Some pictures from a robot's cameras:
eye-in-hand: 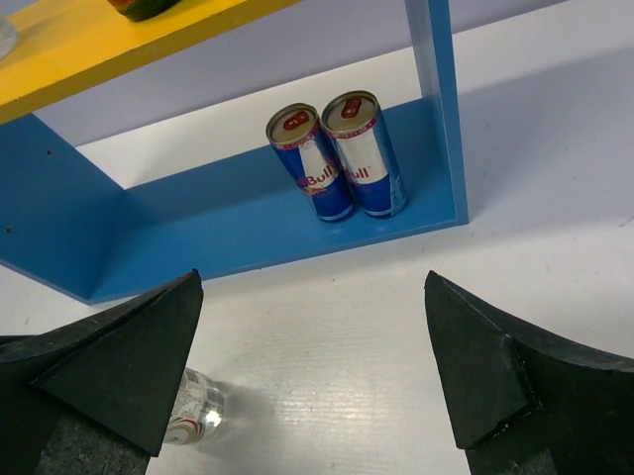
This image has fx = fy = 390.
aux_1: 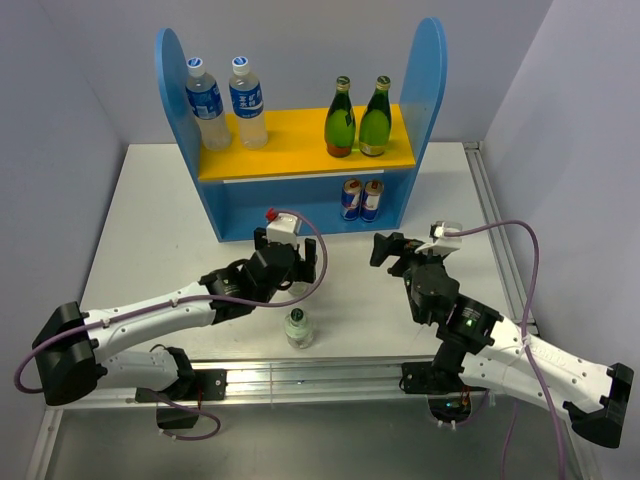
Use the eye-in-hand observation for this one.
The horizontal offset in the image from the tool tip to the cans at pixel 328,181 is 0.007 m to the right.
